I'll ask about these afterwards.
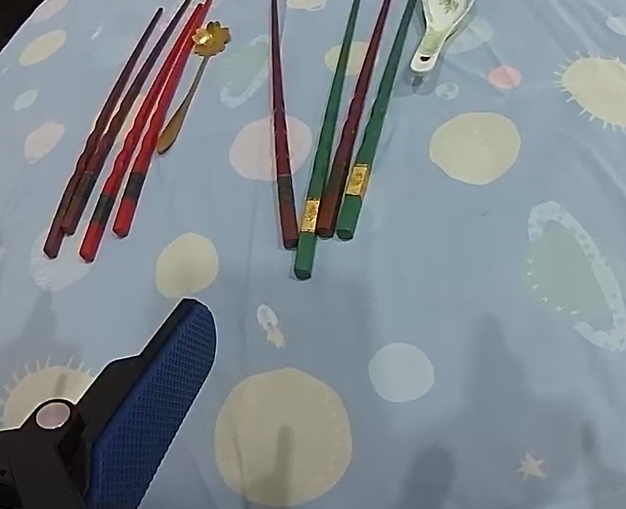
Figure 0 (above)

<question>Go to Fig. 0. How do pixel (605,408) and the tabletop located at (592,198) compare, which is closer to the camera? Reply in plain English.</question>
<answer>Closer: pixel (605,408)</answer>
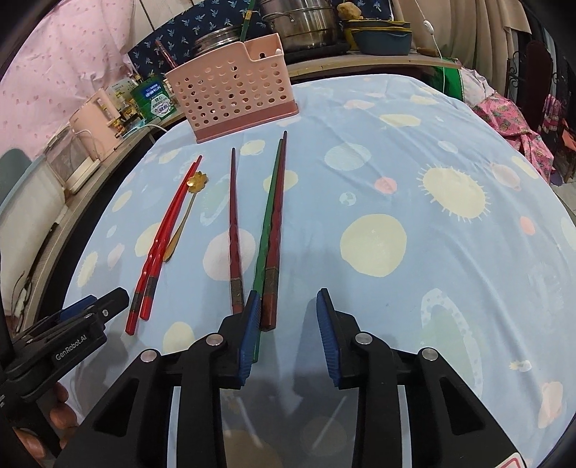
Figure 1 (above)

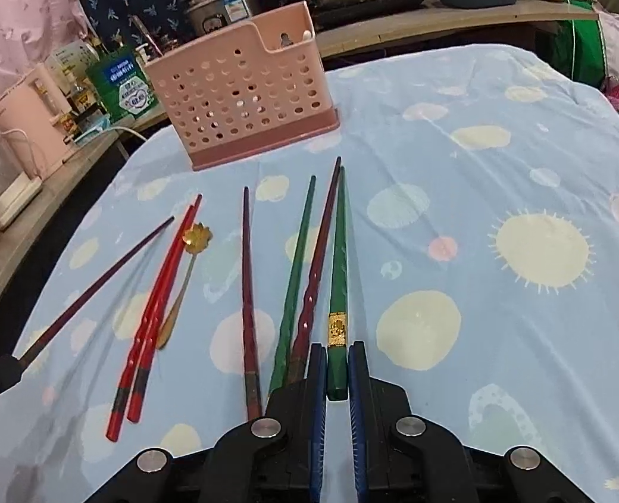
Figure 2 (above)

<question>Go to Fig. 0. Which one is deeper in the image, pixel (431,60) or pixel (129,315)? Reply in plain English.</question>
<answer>Pixel (431,60) is farther.</answer>
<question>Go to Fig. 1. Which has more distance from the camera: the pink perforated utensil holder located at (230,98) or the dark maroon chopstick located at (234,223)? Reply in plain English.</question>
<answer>The pink perforated utensil holder, by depth.</answer>
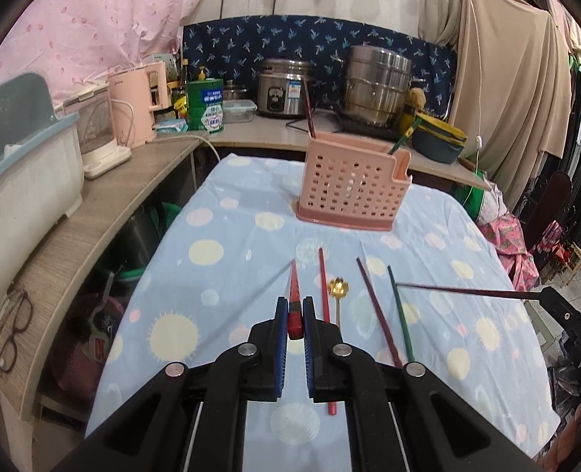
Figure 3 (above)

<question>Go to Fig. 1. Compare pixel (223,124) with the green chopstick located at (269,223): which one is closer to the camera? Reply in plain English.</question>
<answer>I'd say the green chopstick located at (269,223).</answer>
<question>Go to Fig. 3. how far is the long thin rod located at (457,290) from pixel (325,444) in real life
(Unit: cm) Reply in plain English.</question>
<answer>Just about 31.2 cm.</answer>
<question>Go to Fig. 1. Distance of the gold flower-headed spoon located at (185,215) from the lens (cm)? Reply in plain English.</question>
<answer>Somewhere near 21.7 cm.</answer>
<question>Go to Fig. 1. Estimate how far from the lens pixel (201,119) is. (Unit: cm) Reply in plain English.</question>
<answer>Roughly 31.1 cm from the viewpoint.</answer>
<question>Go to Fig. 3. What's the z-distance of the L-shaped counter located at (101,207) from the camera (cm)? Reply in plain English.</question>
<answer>Around 33.0 cm.</answer>
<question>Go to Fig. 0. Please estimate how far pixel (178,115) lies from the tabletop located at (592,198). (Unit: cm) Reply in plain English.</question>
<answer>About 24.0 cm.</answer>
